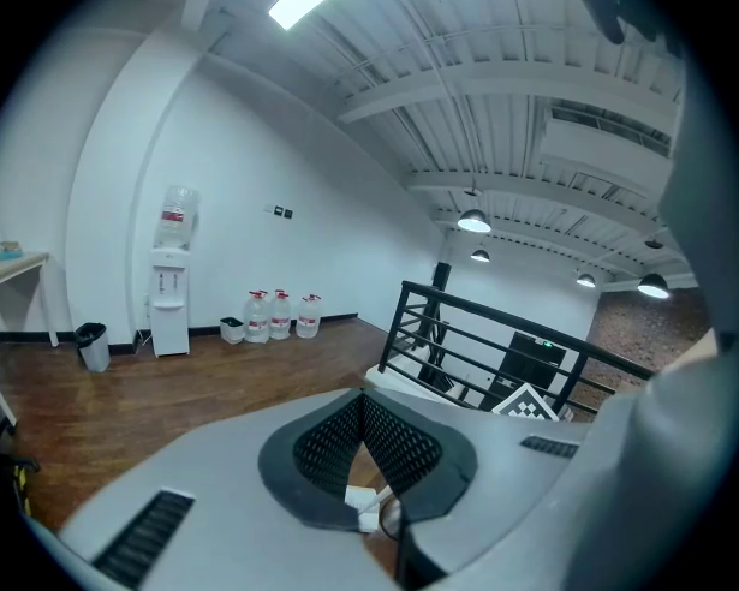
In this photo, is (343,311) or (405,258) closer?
(343,311)

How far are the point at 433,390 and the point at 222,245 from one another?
219.6 cm

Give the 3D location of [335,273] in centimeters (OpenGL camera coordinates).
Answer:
(-47.4, 31.4, -250.8)

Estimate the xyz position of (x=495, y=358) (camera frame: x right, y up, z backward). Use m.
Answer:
(3.519, -1.764, -4.361)

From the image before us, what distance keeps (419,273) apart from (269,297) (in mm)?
3700

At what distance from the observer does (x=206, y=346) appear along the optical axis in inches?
48.58

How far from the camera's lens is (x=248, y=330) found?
1.541 m

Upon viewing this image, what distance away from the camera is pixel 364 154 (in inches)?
84.07

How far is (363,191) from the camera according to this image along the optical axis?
237.6cm

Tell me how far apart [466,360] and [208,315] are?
2.263 m

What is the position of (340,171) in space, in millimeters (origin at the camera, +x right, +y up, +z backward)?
(-353, 1566, -1990)

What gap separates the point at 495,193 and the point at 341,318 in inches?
123.28

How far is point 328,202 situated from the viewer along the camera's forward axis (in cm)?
204.2

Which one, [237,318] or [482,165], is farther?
[482,165]

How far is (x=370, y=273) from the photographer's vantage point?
308.0 centimetres

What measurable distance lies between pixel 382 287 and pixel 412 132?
2595 millimetres

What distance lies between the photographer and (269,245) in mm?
1686

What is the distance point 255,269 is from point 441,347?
1868 mm

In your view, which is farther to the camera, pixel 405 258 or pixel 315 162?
pixel 405 258

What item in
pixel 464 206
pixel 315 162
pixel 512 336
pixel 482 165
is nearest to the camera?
pixel 315 162

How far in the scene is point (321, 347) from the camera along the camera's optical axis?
1910mm

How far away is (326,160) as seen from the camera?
179.4cm

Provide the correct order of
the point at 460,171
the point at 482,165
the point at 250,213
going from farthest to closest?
the point at 460,171
the point at 482,165
the point at 250,213
